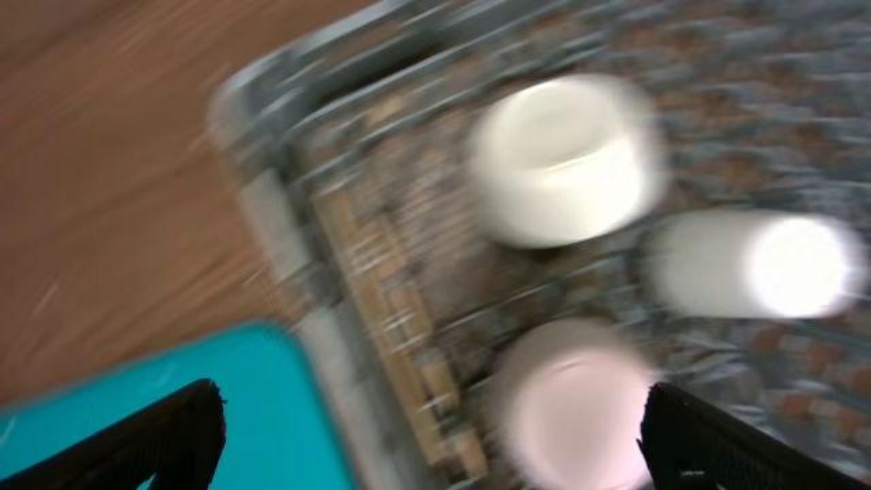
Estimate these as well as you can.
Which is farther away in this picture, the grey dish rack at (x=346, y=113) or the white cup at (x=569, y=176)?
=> grey dish rack
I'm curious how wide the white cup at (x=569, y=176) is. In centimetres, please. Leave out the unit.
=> 10.4
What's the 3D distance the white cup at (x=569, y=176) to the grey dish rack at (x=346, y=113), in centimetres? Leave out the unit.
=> 20.5
